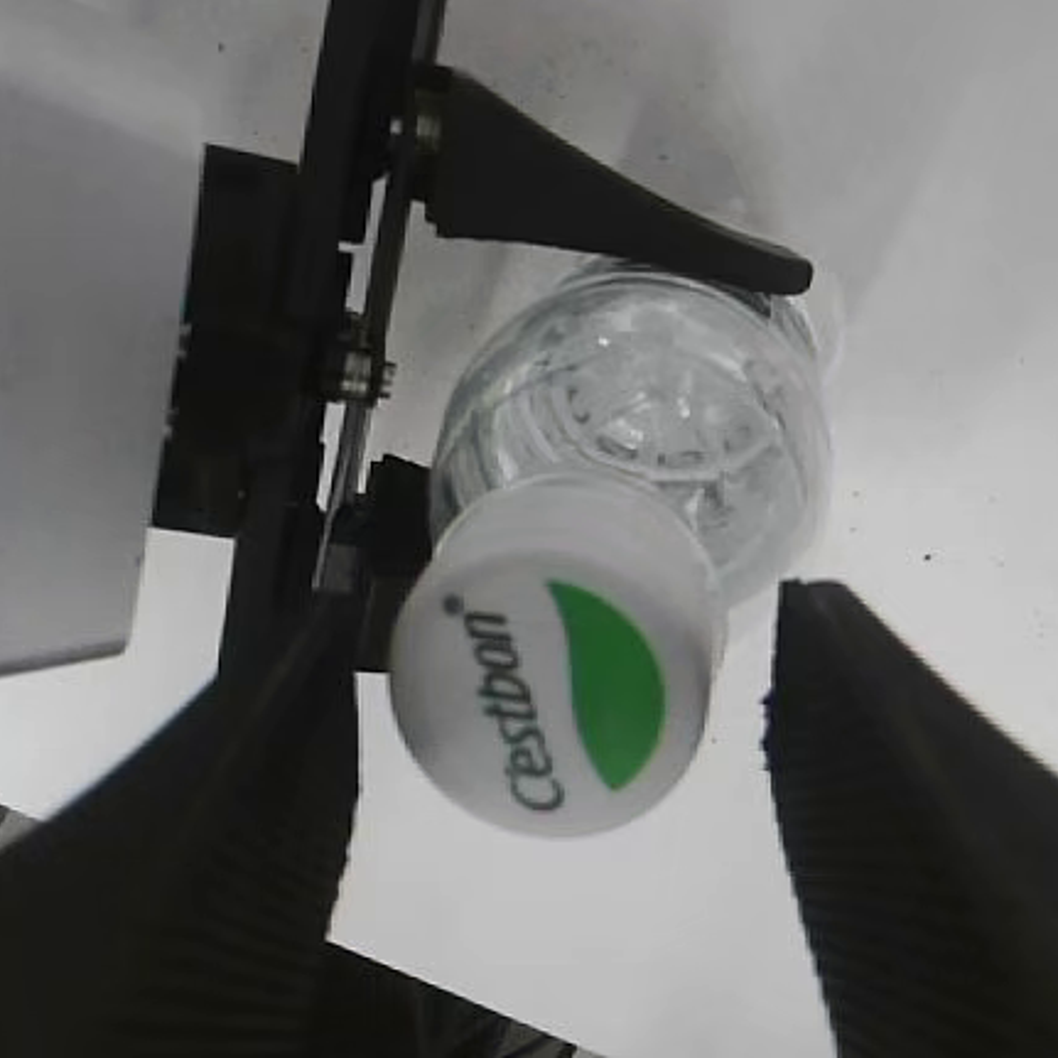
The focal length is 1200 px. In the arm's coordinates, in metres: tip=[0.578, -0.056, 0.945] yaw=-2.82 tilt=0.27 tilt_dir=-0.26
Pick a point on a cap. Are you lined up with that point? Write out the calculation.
Cap: at (553, 693)
Going straight down, the gripper lands at: (566, 677)
Offset right in the image ~ 0.002 m
Offset up in the image ~ 0.007 m
Image right, in the arm's axes = (cos(yaw), sin(yaw)) = (cos(-2.82), sin(-2.82)) = (-0.949, -0.316)
Image up, in the arm's axes = (-sin(yaw), cos(yaw)) = (0.316, -0.949)
Move = offset right * image right + offset up * image up = 0.002 * (-0.949, -0.316) + 0.007 * (0.316, -0.949) = (0.000, -0.007) m
Goal = tip + move = (0.578, -0.056) + (0.000, -0.007) = (0.578, -0.063) m
Distance to move = sqrt(0.000**2 + (-0.007)**2) = 0.007 m
Lined up (within 0.02 m)? 0.007 < 0.02, so yes
